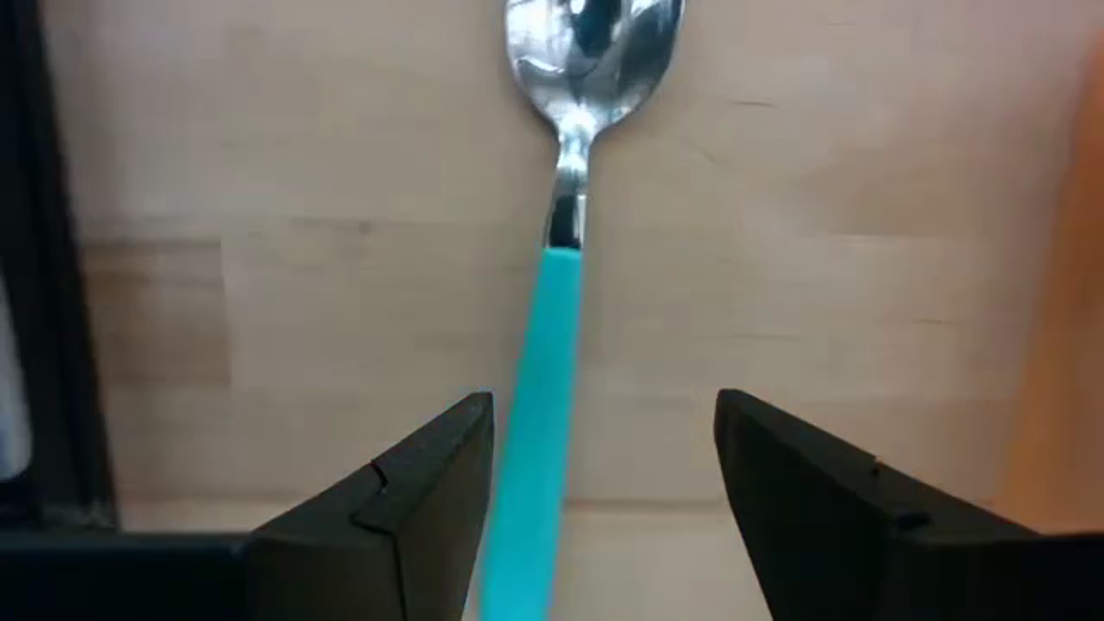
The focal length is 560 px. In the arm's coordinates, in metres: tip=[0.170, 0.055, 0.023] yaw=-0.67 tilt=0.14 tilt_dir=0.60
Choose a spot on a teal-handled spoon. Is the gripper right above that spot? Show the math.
Teal-handled spoon: pixel (549, 345)
Going straight down, the gripper lands at: (587, 347)
Gap right in the image: about -0.011 m
Gap up in the image: about 0.003 m
Image right, in the arm's axes = (cos(yaw), sin(yaw)) = (cos(-0.67), sin(-0.67)) = (0.784, -0.621)
Image up, in the arm's axes = (-sin(yaw), cos(yaw)) = (0.621, 0.784)
Move = gap right * image right + gap up * image up = -0.011 * (0.784, -0.621) + 0.003 * (0.621, 0.784) = (-0.007, 0.009) m
Goal = tip + move = (0.170, 0.055) + (-0.007, 0.009) = (0.163, 0.064) m
Distance to move = sqrt((-0.007)^2 + 0.009^2) = 0.011 m
Lined up (within 0.02 m)? 0.011 < 0.02, so yes
